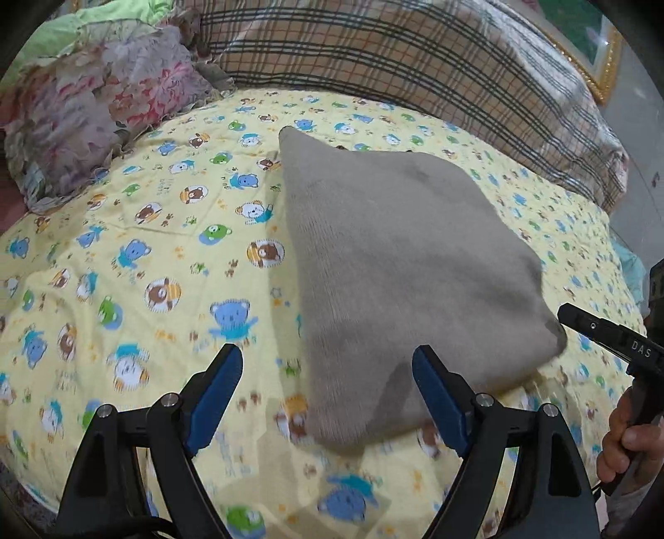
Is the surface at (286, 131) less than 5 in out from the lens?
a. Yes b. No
b.

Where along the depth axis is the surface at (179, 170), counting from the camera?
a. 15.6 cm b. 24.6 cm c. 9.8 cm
b.

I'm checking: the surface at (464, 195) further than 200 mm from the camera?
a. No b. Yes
b.

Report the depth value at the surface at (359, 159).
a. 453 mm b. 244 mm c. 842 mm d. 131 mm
b.

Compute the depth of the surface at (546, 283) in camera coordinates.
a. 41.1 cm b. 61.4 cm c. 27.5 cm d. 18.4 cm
c.

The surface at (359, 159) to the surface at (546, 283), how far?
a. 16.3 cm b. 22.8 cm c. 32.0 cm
c.

